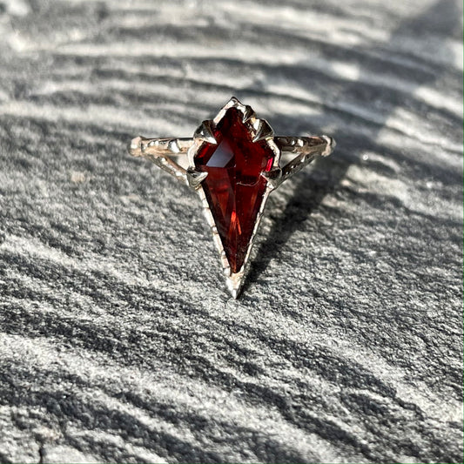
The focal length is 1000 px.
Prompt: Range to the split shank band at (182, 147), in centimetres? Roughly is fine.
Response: 9cm

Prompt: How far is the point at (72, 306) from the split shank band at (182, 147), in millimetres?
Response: 18mm

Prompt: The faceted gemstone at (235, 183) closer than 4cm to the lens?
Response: No

